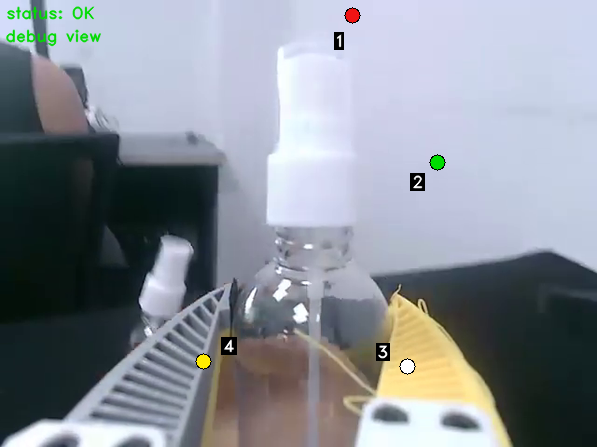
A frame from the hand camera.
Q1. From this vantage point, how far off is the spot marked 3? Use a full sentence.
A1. From the viewpoint of this photo, the spot marked 3 is 9.7 centimeters away.

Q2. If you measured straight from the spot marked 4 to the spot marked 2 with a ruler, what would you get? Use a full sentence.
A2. The distance of the spot marked 4 from the spot marked 2 is about 89.9 centimeters.

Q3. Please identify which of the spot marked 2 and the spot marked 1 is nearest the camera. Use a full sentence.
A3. Between the spot marked 2 and the spot marked 1, the one more in the foreground is the spot marked 2.

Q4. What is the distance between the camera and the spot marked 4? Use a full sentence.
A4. The depth at the spot marked 4 is 9.6 centimeters.

